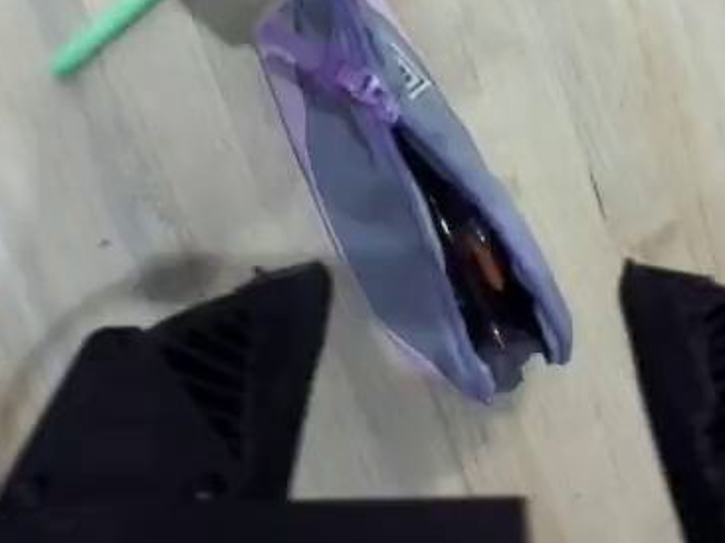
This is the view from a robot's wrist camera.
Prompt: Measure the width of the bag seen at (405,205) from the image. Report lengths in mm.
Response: around 81 mm

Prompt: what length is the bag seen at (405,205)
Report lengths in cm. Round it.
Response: around 22 cm

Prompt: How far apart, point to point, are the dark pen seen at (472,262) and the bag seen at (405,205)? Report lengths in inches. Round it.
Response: around 3 in

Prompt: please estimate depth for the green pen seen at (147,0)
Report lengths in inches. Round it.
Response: around 14 in

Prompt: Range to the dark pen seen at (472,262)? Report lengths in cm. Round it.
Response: around 37 cm

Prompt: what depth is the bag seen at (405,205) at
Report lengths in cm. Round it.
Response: around 30 cm

